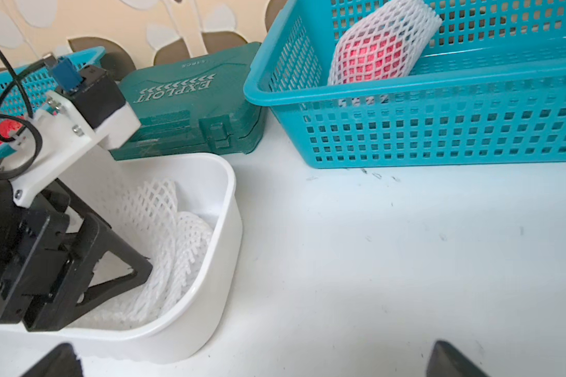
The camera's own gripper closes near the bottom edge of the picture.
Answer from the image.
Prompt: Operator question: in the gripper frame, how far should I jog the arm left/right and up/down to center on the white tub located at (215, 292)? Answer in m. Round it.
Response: left by 0.03 meters, then down by 0.11 meters

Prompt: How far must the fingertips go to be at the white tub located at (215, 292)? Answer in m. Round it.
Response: 0.17 meters

